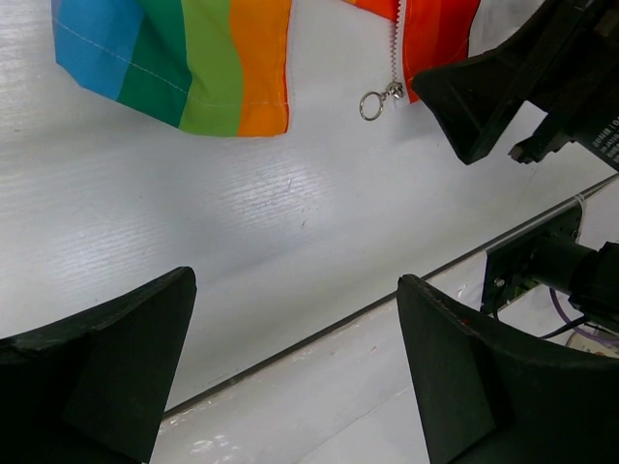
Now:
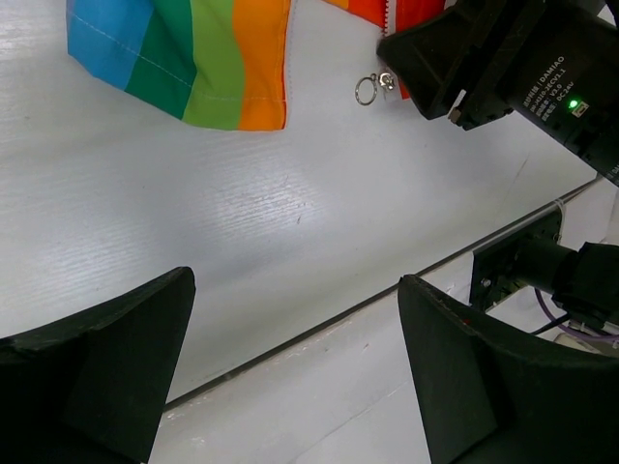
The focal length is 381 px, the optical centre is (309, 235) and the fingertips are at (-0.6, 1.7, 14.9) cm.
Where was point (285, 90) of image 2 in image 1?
[287, 92]
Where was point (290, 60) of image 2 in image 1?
[292, 60]
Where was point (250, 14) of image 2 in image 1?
[247, 14]
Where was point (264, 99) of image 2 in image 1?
[265, 103]
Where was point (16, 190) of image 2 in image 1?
[10, 205]
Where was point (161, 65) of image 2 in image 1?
[154, 72]
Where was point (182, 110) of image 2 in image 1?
[178, 118]
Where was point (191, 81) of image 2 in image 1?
[186, 88]
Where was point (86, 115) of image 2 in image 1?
[78, 126]
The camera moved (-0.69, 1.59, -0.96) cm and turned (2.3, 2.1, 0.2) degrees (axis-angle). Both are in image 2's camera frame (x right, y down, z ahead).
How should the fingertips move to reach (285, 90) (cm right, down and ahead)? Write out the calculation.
Same point in image 1: (287, 92)
Lens distortion: small
Corrected for the turn = (287, 92) rotated by (-2.3, -2.1, -0.2) degrees = (273, 109)
Disparity in y = 109 - 90 = 19 px
Pixels from centre = 109 - 235 = -126 px
Depth = (focal length * move down - pixels from centre * move ahead) / disparity = (381 * 1.59 - (-126) * (-0.96)) / 19 = (605.79 - 120.96) / 19 = 484.83 / 19 = 25.5 cm
Right of the camera = (x - centre x) * depth / focal length = (285 - 309) * 25.5 / 381 = -1.6 cm
Down from the camera = (y - centre y) * depth / focal length = (90 - 235) * 25.5 / 381 = -9.7 cm
Offset = (right, down, depth) - fingertips = (-1.6, -9.7, 25.5) - (-0.6, 1.7, 14.9) = (-1.0, -11.4, 10.6) cm
Between the fingers? no
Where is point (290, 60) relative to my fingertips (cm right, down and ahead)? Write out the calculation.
Same point in image 1: (292, 60)
Lens distortion: small
Corrected for the turn = (292, 60) rotated by (-2.3, -2.1, -0.2) degrees = (278, 78)
Disparity in y = 78 - 60 = 18 px
Pixels from centre = 78 - 235 = -157 px
Depth = (focal length * move down - pixels from centre * move ahead) / disparity = (381 * 1.59 - (-157) * (-0.96)) / 18 = (605.79 - 150.72) / 18 = 455.07 / 18 = 25.3 cm
Right of the camera = (x - centre x) * depth / focal length = (290 - 309) * 25.3 / 381 = -1.3 cm
Down from the camera = (y - centre y) * depth / focal length = (60 - 235) * 25.3 / 381 = -11.6 cm
Offset = (right, down, depth) - fingertips = (-1.3, -11.6, 25.3) - (-0.6, 1.7, 14.9) = (-0.7, -13.3, 10.4) cm
Between the fingers? no
